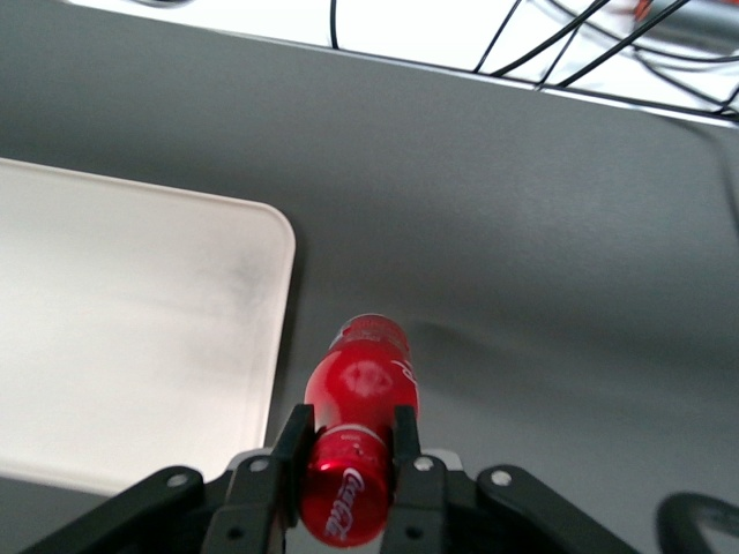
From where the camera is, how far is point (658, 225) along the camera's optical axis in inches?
14.31

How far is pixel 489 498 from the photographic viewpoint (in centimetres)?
9.7

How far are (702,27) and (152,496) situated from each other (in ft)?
1.528

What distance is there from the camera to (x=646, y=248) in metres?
0.365

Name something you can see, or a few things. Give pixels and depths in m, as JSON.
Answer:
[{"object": "bottle", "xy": [355, 444], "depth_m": 0.126}]

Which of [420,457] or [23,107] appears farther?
[23,107]

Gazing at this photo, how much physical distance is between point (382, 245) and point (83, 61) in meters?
0.295

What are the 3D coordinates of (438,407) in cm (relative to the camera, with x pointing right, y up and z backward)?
(5.3, -11.1, -37.6)

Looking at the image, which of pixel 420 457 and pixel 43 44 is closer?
pixel 420 457

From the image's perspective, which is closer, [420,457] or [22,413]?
[420,457]

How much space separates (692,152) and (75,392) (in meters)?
0.559

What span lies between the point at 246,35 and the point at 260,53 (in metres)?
0.023

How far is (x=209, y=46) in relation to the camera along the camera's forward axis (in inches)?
14.42

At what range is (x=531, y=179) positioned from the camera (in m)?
0.364

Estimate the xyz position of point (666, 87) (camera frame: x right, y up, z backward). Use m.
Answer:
(0.239, 0.156, -0.361)

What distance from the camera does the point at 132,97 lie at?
0.371 meters

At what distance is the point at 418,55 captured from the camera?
0.370m

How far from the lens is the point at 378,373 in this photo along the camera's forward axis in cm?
17.5
